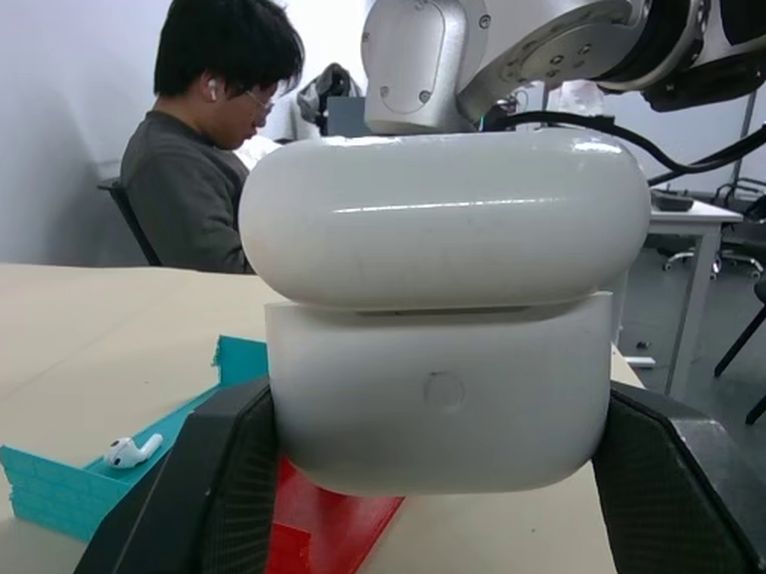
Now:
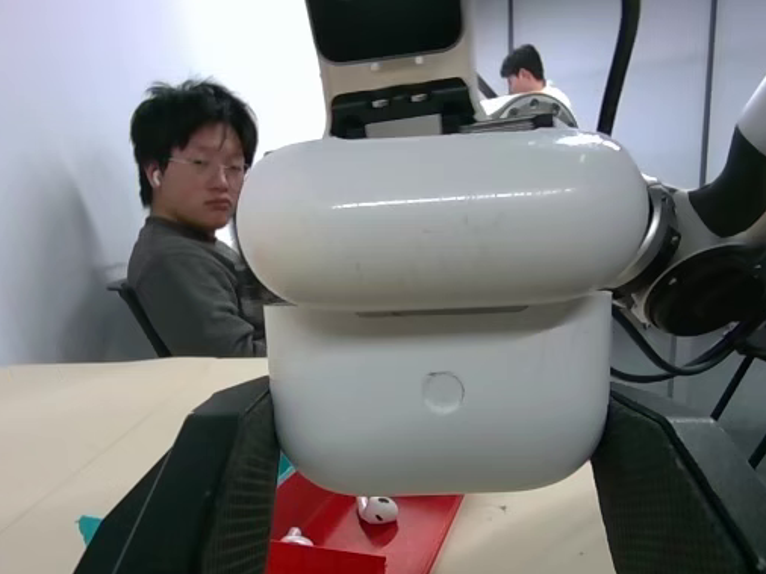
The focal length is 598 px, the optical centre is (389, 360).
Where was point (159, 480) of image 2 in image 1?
on the gripper
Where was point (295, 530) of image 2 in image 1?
hidden
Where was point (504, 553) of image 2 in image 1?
[460, 524]
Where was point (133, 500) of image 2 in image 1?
on the gripper
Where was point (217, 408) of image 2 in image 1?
on the gripper
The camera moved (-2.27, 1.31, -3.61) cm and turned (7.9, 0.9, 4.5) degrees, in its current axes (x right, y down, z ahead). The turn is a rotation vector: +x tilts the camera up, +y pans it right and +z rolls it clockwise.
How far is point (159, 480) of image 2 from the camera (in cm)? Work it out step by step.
Same point in image 1: it moves with the camera, so can't triangulate
Depth ~ 6.8 cm
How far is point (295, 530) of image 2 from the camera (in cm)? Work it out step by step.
Same point in image 1: hidden, so can't triangulate
Depth ~ 30.3 cm
